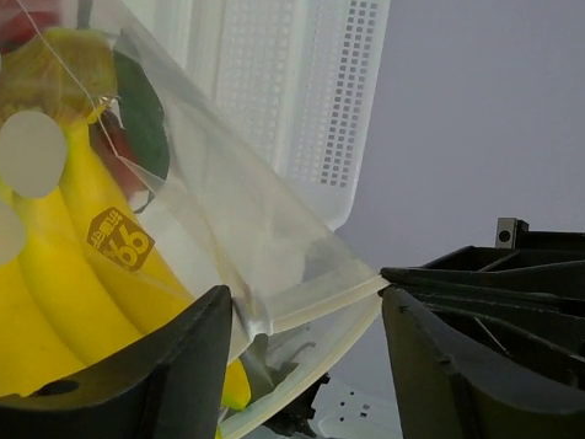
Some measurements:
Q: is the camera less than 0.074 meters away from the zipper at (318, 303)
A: no
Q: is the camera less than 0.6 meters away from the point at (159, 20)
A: yes
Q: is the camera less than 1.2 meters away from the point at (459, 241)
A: yes
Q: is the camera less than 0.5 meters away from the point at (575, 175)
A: no
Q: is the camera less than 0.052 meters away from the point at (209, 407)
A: no
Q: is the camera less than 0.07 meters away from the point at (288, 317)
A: no
